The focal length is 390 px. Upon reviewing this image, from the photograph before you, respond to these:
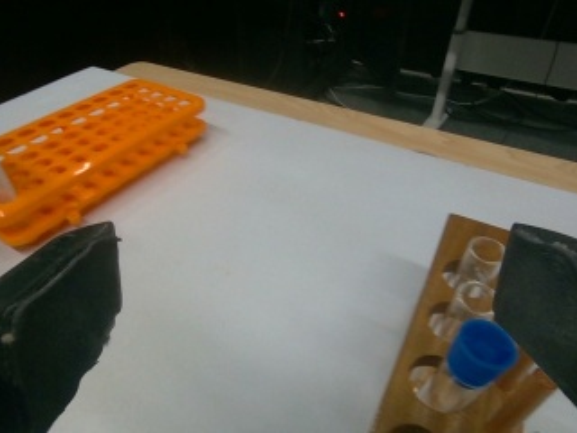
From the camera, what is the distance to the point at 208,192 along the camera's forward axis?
0.380 meters

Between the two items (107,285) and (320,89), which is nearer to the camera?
(107,285)

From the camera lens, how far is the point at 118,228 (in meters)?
0.340

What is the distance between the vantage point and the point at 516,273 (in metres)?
0.083

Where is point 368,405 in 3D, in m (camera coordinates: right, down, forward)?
(0.046, 0.109, 0.228)

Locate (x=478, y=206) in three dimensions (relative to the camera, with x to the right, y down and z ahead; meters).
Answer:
(0.170, -0.009, 0.362)

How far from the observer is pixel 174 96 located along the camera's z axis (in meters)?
0.439

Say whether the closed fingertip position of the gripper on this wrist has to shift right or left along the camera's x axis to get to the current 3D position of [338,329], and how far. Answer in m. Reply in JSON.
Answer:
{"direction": "right", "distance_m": 0.031}

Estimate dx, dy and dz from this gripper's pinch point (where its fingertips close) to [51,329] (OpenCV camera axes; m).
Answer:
(-0.041, 0.012, -0.051)

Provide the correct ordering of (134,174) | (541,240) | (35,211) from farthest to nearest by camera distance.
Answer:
(134,174), (35,211), (541,240)

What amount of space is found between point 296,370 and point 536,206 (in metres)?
0.268

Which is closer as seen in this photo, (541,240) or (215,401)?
(541,240)

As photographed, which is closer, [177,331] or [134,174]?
[177,331]

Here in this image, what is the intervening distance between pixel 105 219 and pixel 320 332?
0.721ft

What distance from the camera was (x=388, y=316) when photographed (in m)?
0.274

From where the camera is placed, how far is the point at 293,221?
0.348 metres

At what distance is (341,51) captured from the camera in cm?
203.3

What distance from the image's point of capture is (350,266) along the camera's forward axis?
1.011ft

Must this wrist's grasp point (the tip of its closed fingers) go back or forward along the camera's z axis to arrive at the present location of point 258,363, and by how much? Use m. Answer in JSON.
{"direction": "forward", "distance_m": 0.134}

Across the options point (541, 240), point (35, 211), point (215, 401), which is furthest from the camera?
point (35, 211)

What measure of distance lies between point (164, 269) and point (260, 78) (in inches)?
58.38

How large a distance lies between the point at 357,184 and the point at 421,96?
177.9cm

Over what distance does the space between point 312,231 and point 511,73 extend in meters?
1.542

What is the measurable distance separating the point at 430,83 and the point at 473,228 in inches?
82.13

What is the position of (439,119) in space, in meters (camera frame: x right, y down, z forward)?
(0.635, -0.410, 1.696)

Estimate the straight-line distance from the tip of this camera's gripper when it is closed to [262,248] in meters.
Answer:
0.212

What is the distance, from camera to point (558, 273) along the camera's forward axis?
73 mm
